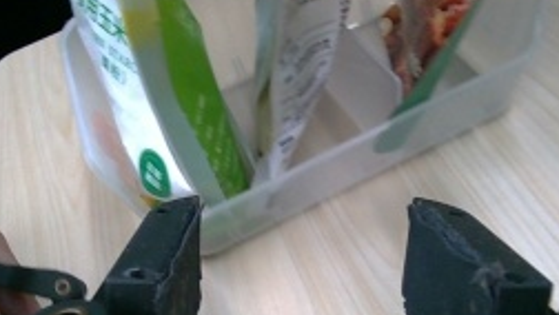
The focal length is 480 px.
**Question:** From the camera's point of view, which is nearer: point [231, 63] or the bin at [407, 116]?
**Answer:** The bin at [407, 116]

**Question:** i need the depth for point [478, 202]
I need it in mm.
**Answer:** 261 millimetres

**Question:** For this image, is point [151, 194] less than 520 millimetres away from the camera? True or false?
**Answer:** True

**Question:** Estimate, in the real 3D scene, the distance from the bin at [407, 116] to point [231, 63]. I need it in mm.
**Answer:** 148 millimetres

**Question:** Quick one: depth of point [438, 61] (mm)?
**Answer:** 218 millimetres

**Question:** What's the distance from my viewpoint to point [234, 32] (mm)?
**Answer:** 331 millimetres

